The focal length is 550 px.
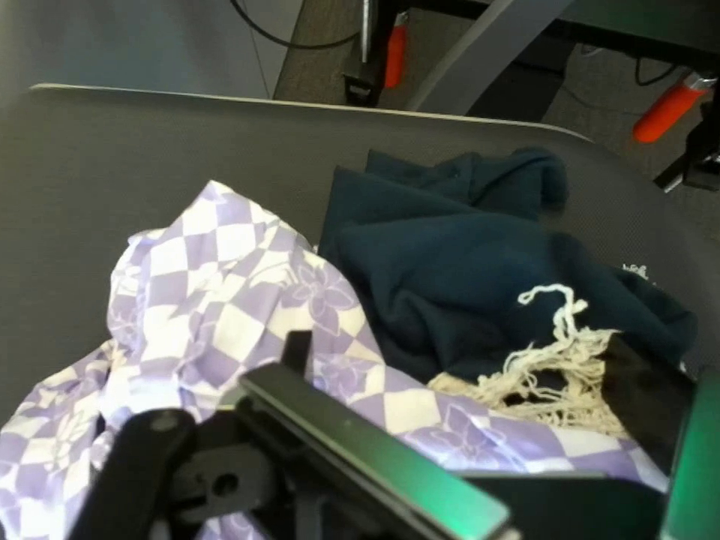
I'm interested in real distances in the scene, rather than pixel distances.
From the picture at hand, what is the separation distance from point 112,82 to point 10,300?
0.385m

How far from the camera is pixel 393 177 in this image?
290 millimetres

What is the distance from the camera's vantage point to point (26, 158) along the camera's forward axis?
0.328 metres

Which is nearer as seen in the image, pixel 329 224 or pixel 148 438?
pixel 148 438

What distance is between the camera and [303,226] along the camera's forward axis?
0.308 metres

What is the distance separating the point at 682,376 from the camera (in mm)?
131

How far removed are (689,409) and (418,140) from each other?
0.781 feet

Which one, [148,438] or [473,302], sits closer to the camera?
[148,438]

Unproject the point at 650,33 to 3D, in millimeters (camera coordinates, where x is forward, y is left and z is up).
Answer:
(300, -158, 128)

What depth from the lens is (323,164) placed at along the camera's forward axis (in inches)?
12.50

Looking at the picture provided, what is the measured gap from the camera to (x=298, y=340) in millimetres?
148

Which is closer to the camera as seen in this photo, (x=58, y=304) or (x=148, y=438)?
(x=148, y=438)

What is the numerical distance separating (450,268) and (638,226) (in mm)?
155

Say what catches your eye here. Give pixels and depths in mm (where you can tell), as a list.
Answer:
- navy garment [460,256]: 205 mm
- checked cloth [213,278]

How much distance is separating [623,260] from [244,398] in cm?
25.0

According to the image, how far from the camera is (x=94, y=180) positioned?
32.2cm

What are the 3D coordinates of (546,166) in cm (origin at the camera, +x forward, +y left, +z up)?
(28.5, -9.6, 5.4)

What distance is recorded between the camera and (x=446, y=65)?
338 mm
